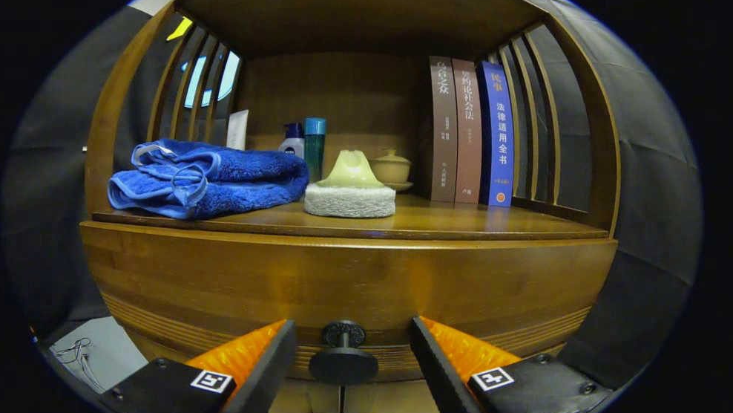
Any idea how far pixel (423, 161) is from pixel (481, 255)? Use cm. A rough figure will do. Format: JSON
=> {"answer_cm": 28}
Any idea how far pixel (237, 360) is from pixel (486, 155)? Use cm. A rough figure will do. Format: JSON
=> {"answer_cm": 37}
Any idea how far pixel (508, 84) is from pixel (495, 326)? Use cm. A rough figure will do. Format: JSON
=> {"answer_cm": 39}
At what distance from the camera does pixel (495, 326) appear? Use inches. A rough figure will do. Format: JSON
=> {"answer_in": 5}
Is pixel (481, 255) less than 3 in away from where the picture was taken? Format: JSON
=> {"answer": false}
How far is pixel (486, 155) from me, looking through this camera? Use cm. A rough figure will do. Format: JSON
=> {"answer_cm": 32}
